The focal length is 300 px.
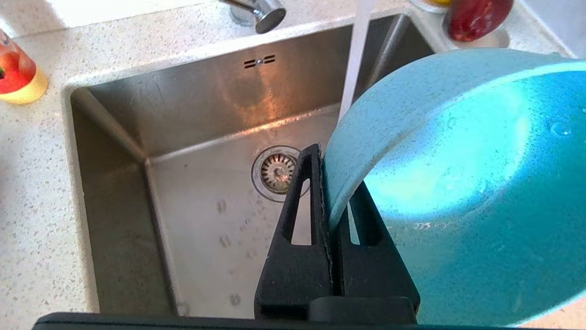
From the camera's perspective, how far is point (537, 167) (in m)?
0.153

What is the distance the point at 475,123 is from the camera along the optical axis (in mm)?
148

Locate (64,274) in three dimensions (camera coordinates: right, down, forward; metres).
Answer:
(-0.220, 0.103, 0.289)

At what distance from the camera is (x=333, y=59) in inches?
20.69

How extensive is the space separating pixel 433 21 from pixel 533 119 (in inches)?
16.12

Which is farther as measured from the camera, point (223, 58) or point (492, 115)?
point (223, 58)

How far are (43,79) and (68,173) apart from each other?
137 millimetres

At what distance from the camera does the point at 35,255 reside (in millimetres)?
295

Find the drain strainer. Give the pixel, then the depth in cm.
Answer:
[276,172], 59.3 cm

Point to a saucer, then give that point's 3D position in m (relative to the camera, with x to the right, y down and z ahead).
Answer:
(497, 40), at (0.314, -0.195, 0.448)

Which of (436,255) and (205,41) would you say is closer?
(436,255)

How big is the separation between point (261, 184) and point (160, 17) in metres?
0.320

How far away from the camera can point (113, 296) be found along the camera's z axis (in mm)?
324

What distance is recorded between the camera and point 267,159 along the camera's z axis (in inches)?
23.76

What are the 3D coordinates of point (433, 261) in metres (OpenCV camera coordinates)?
(0.082, 0.053, 0.170)

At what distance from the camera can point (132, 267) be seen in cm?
39.4

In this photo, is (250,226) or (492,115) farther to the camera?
(250,226)

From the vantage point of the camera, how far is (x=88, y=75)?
39.1cm

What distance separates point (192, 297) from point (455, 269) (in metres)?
0.443
